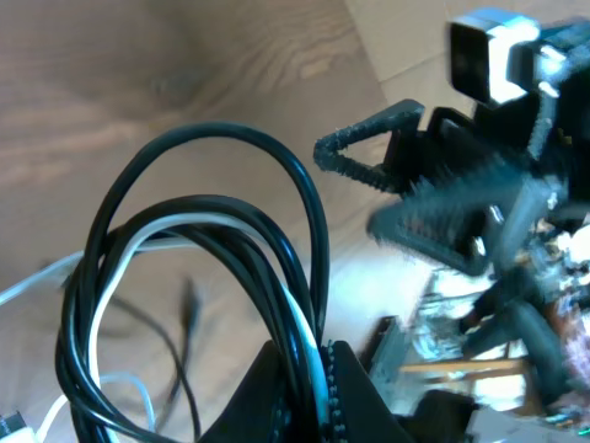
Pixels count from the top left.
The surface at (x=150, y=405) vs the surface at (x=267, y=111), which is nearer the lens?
Looks like the surface at (x=150, y=405).

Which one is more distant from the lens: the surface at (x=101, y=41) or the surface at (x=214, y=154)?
Farther: the surface at (x=214, y=154)

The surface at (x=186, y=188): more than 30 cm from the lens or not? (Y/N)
Y.

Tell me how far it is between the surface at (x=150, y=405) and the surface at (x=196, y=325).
About 7.7 cm.

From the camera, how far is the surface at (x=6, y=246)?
Close to 28.0 cm.

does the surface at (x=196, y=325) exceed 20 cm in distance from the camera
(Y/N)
Y.

